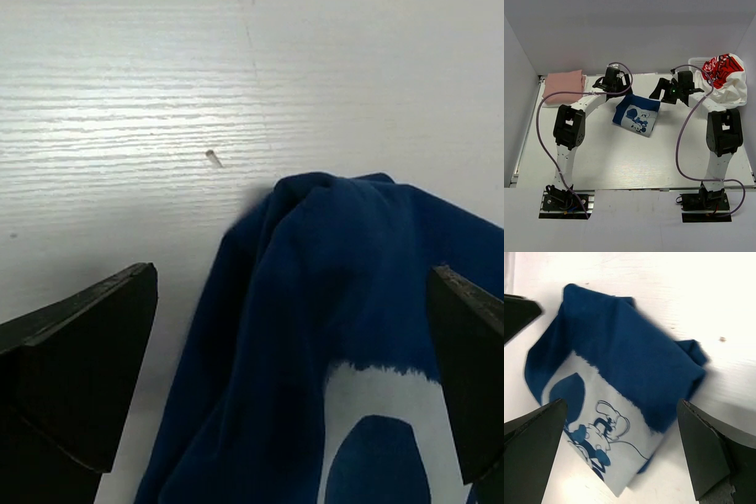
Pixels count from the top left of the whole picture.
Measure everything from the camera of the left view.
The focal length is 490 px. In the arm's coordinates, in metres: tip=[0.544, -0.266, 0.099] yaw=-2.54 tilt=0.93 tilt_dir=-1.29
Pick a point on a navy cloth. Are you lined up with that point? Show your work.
Navy cloth: pixel (340, 280)
Where the gripper would land, going straight down: (257, 265)
Gap right in the image ≈ 0.032 m
Gap up in the image ≈ -0.006 m
Image right, in the arm's axes = (cos(yaw), sin(yaw)) = (cos(-2.54), sin(-2.54)) = (-0.824, -0.566)
Image up, in the arm's axes = (-sin(yaw), cos(yaw)) = (0.566, -0.824)
Move = gap right × image right + gap up × image up = 0.032 × (-0.824, -0.566) + (-0.006) × (0.566, -0.824) = (-0.030, -0.013) m
New position = tip + move = (0.544, -0.266) + (-0.030, -0.013) = (0.514, -0.279) m
Distance to move = √((-0.030)² + (-0.013)²) = 0.033 m
Lined up (within 0.02 m)? 0.033 ≥ 0.02, so no
